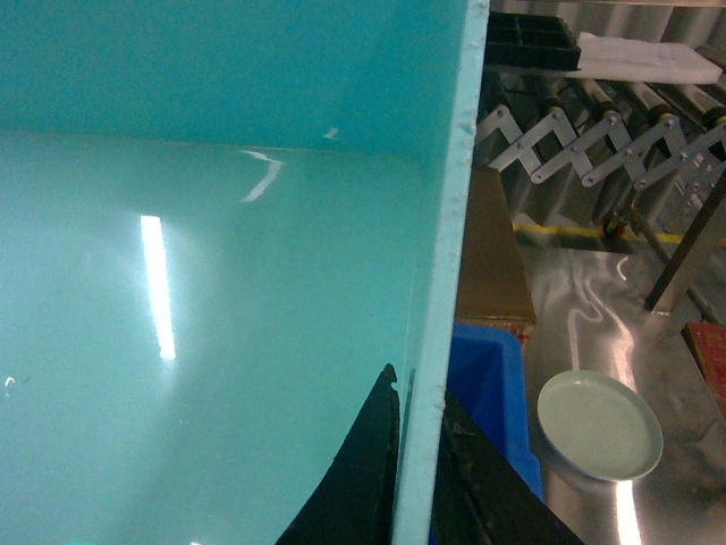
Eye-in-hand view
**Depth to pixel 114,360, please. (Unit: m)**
0.17 m

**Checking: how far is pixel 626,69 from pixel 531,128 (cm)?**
31 cm

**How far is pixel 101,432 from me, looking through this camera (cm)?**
16 cm

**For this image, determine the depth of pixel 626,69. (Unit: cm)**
107 cm

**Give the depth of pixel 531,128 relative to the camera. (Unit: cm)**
100 cm

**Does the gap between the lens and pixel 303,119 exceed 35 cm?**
No

